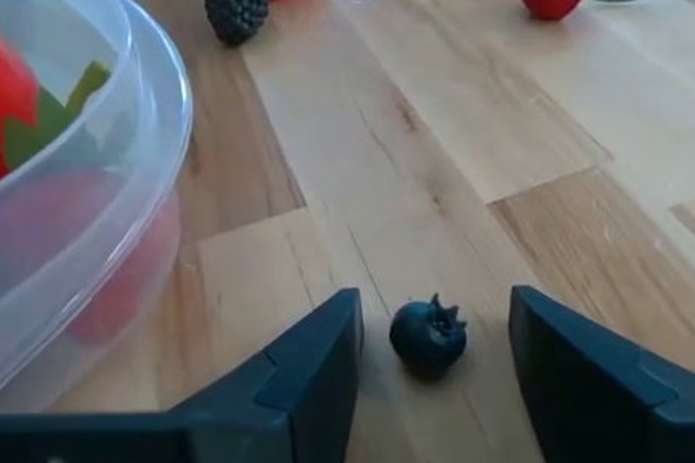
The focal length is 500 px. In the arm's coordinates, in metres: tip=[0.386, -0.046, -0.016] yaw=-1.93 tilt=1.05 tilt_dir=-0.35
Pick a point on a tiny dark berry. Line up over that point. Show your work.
Tiny dark berry: pixel (429, 335)
Spot straight below the gripper: (443, 310)
Gap right in the picture ≈ -0.004 m
Gap up in the picture ≈ -0.008 m
Picture right, in the arm's axes = (cos(yaw), sin(yaw)) = (cos(-1.93), sin(-1.93)) = (-0.352, -0.936)
Picture up, in the arm's axes = (-sin(yaw), cos(yaw)) = (0.936, -0.352)
Move = gap right * picture right + gap up * picture up = -0.004 * (-0.352, -0.936) + (-0.008) * (0.936, -0.352) = (-0.006, 0.007) m
New position = tip + move = (0.386, -0.046) + (-0.006, 0.007) = (0.380, -0.039) m
Distance to move = sqrt((-0.006)^2 + 0.007^2) = 0.009 m
Lined up before the move (within 0.02 m)? 0.009 < 0.02, so yes
